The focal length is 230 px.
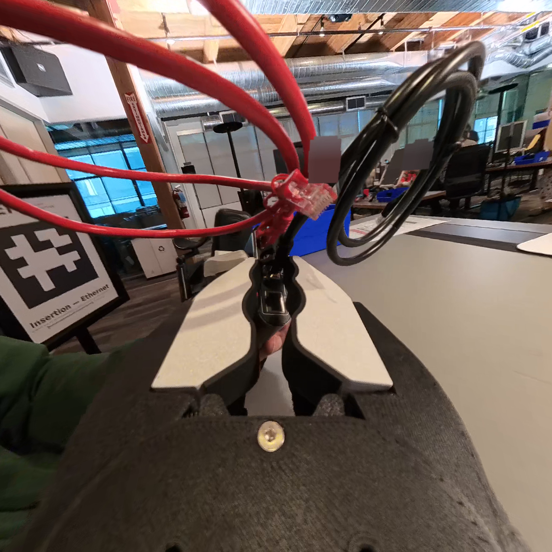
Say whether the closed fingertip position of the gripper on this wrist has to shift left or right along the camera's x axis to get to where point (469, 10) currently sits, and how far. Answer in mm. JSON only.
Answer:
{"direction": "right", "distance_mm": 2421}

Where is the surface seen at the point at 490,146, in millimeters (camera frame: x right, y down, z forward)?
(2716, -1643, 2931)

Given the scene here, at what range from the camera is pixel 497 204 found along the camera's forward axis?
3.108 metres

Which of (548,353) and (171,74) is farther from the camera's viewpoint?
(548,353)

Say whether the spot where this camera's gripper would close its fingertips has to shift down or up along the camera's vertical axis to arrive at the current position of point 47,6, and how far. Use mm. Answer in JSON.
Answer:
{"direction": "up", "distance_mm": 47}

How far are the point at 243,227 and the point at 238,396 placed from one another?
0.107m

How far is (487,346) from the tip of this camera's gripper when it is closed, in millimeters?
249

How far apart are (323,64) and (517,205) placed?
3.990 metres

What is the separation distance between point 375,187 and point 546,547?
10.913ft

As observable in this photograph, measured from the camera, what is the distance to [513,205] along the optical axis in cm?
311.7

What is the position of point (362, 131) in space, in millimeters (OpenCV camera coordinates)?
(34, -56, 90)

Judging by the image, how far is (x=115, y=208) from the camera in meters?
4.598

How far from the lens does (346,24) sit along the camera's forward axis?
3.743 metres

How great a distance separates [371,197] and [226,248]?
293.0 centimetres

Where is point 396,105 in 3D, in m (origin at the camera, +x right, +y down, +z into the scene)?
(0.043, -0.061, 0.084)

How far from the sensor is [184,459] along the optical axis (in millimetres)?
46

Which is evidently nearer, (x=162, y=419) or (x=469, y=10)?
(x=162, y=419)

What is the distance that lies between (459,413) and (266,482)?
0.698 ft

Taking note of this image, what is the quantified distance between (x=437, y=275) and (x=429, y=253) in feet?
0.359

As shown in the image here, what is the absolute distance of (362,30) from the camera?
365.7 centimetres

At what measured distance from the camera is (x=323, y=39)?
422.0cm

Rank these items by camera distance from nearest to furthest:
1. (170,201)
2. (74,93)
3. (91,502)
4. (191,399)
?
(91,502), (191,399), (170,201), (74,93)

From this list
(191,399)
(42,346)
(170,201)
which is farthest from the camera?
(170,201)

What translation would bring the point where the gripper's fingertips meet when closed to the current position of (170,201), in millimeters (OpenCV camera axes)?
(-1242, -875, 2589)

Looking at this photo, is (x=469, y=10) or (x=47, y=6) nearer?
(x=47, y=6)

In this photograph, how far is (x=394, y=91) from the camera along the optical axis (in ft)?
0.276

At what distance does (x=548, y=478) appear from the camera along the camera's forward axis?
13.9 centimetres
